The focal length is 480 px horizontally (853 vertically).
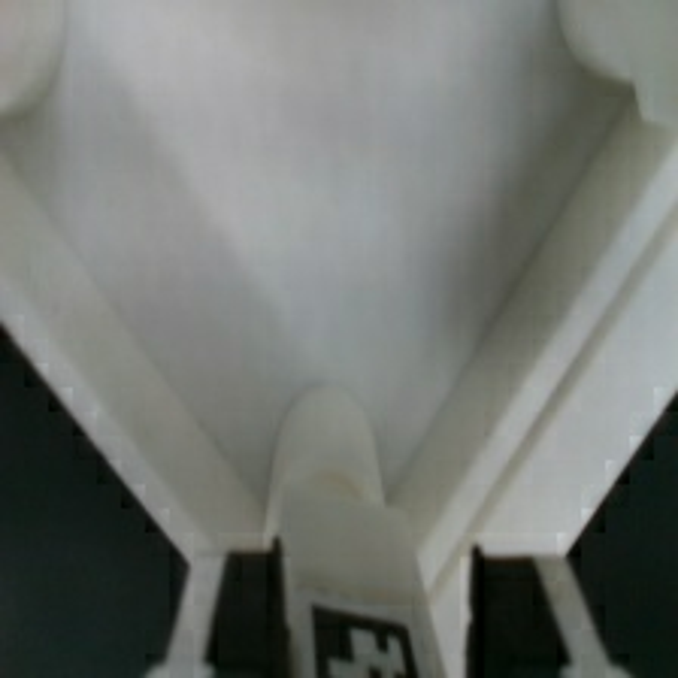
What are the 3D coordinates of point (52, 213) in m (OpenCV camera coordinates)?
(-0.084, -0.020, 0.138)

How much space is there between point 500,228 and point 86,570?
0.15 meters

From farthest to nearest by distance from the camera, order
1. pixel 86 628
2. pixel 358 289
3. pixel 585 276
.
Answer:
pixel 86 628 > pixel 358 289 > pixel 585 276

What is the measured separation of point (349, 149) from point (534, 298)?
0.189 ft

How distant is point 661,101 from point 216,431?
13.2 centimetres

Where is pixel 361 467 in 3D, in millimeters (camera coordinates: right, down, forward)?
(5, 21, 135)

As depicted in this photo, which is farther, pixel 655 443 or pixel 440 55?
pixel 655 443

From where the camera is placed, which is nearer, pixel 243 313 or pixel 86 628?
pixel 243 313

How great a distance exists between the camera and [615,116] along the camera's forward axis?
0.14 meters

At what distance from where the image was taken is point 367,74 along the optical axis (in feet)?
0.44

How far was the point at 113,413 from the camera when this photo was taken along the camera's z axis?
12.3 centimetres

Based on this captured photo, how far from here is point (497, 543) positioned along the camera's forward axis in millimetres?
128

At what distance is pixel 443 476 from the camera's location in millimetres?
135

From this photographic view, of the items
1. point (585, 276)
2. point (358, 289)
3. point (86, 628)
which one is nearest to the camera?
point (585, 276)

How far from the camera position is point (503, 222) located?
142 millimetres

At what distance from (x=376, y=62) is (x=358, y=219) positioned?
0.03 meters

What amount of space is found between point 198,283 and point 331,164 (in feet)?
0.15

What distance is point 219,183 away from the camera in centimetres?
13.8

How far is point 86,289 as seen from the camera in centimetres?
13.8

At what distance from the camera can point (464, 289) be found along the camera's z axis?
14.5 centimetres

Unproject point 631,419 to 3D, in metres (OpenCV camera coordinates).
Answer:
(0.073, 0.012, 0.123)

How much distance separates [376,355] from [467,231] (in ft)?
0.11

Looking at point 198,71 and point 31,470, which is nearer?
point 198,71
